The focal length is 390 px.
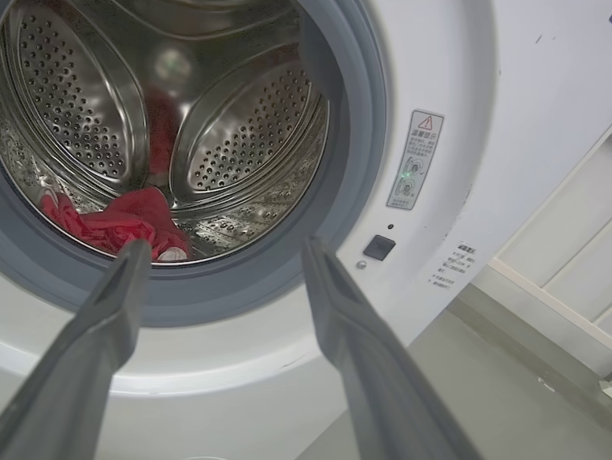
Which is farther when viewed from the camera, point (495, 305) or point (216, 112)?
point (495, 305)

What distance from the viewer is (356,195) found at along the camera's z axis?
0.33 metres

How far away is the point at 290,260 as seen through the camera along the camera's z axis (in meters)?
0.36

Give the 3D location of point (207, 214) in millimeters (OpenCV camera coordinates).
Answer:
(-184, -30, 713)

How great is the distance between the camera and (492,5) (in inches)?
10.34

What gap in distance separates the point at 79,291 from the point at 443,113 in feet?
1.10

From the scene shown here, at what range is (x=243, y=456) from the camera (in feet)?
1.59

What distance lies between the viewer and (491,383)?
132.1 centimetres

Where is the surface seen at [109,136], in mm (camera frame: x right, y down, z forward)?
(-357, -171, 656)

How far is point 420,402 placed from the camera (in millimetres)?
65

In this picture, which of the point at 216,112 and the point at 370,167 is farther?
the point at 216,112

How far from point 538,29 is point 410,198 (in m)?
0.14

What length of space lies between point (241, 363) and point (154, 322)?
109mm

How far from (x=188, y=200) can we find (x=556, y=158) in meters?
0.59

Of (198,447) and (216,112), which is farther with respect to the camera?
(216,112)

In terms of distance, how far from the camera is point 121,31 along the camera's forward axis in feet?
1.91

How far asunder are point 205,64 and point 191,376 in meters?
0.52

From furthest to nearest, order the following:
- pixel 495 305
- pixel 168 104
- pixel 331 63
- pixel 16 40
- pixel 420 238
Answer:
pixel 495 305 → pixel 168 104 → pixel 16 40 → pixel 420 238 → pixel 331 63

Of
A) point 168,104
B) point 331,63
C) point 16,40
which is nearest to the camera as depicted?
point 331,63

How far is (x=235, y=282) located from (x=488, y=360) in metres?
1.34

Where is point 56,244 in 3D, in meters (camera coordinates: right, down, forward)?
(-0.251, 0.015, 0.354)

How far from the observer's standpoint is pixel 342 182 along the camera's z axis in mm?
326

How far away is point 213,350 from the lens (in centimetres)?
39.6
